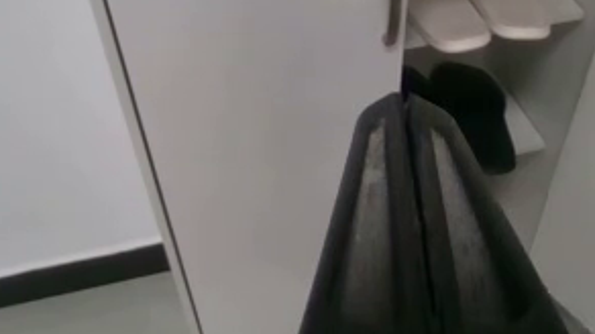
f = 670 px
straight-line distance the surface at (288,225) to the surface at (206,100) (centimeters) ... 24
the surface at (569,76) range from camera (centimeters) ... 90
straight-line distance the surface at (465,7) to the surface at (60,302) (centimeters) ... 95
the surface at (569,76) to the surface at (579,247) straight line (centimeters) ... 30
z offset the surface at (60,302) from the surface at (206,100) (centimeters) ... 65
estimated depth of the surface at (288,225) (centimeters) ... 85
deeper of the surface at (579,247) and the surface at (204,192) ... surface at (579,247)
